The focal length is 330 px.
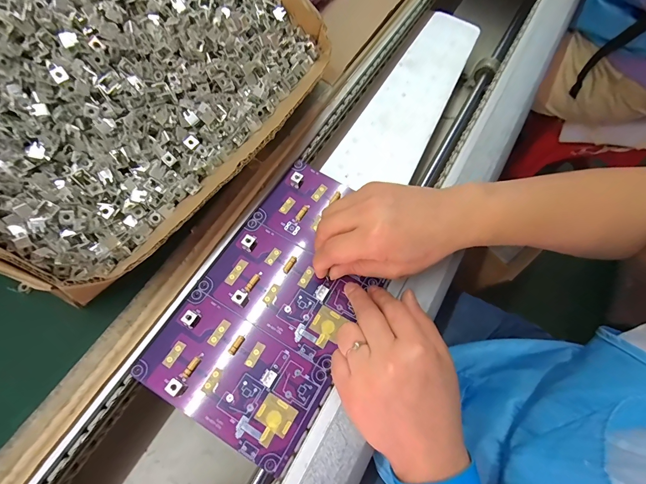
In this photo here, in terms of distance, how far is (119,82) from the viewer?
0.956ft

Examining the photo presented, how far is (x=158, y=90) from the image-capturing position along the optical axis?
0.298 metres

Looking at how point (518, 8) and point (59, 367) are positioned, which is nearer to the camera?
point (59, 367)

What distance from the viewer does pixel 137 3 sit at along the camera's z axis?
30.0 centimetres

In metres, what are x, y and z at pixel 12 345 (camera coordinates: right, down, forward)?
(-0.332, 0.110, 0.355)

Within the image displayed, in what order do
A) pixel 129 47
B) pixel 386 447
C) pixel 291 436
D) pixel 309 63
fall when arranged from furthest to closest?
pixel 309 63 > pixel 129 47 > pixel 291 436 > pixel 386 447

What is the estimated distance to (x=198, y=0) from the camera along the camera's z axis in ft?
1.050

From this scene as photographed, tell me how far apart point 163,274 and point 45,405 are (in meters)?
0.122

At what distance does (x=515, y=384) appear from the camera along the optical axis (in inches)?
14.49

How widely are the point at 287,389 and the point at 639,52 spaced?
0.892m

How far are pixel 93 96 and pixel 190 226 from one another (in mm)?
133

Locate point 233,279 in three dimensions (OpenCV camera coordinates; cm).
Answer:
(-8.2, 3.4, 30.4)

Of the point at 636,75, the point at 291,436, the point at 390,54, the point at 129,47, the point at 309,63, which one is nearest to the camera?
the point at 291,436

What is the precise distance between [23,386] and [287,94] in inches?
15.73

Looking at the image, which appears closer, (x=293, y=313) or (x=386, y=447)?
(x=386, y=447)

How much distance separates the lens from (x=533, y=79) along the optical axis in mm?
422

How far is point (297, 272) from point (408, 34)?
16.66 inches

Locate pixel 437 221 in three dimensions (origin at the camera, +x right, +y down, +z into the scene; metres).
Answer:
(0.086, -0.016, 0.250)

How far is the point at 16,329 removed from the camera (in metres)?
0.368

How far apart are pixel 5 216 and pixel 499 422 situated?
1.549ft

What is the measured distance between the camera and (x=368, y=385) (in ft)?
0.757

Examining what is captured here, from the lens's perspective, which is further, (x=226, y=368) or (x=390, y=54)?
(x=390, y=54)

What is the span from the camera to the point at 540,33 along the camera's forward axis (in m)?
0.456
